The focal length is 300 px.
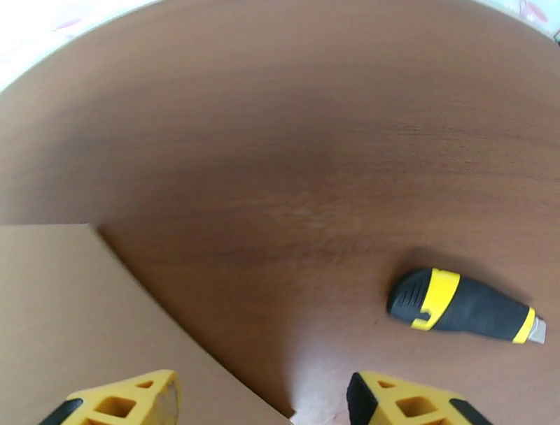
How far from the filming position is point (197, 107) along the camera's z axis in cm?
20.7

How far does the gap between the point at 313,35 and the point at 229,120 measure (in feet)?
0.33

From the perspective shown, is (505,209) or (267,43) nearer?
(505,209)

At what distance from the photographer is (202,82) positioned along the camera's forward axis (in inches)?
8.13

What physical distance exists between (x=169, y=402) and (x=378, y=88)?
0.22m

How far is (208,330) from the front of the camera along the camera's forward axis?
203 mm

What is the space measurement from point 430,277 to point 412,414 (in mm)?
110

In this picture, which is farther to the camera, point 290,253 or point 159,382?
point 290,253

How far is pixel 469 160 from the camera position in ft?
0.56

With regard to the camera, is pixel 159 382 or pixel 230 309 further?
pixel 230 309

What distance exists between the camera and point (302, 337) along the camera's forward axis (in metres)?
0.19

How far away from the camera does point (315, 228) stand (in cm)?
19.1

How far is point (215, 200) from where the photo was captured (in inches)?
7.98

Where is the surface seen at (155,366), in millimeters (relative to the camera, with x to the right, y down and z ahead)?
(-65, 76, 147)

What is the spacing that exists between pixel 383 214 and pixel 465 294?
0.259ft

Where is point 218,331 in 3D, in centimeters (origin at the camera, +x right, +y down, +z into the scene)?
(-3.7, 7.0, 20.2)

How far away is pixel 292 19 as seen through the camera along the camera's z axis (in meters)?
0.20

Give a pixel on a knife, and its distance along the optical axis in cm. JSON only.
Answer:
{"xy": [463, 314], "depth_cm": 15.5}
